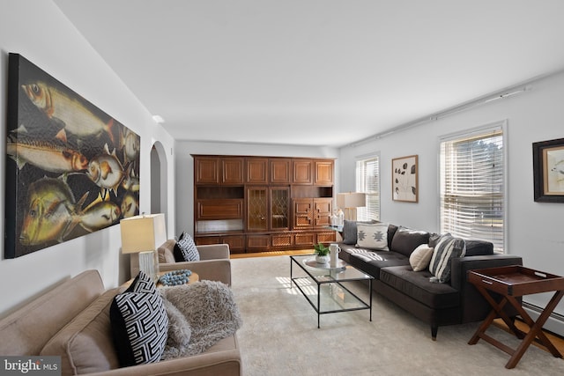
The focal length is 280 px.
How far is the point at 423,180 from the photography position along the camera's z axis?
14.3ft

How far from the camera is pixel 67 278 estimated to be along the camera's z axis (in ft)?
5.79

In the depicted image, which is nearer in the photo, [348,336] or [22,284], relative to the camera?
[22,284]

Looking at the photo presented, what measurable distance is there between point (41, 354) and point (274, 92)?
2865mm

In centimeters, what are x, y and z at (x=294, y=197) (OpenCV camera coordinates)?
(31, 23, 674)

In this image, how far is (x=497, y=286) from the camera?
7.48 ft

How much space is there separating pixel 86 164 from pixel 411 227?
4464 millimetres

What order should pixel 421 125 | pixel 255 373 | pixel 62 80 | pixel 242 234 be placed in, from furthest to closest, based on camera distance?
pixel 242 234
pixel 421 125
pixel 255 373
pixel 62 80

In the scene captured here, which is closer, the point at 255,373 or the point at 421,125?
the point at 255,373

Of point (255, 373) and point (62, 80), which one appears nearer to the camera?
point (62, 80)

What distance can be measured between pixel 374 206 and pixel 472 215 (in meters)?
2.31

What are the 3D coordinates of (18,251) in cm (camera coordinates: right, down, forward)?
(-122, 30, 131)

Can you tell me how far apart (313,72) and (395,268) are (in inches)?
95.2

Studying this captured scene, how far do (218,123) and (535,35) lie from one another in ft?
12.8

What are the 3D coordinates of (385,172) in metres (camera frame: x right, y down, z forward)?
(2.00, -0.31, 5.41)

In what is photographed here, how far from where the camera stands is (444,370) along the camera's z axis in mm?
2172

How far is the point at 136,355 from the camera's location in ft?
4.53

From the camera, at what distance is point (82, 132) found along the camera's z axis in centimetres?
188

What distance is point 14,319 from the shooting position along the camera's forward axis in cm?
117

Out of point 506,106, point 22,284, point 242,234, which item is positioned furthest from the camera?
point 242,234

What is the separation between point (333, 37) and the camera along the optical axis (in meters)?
2.04

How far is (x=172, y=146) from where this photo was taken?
5.79 m

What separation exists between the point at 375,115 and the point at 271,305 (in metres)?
3.03
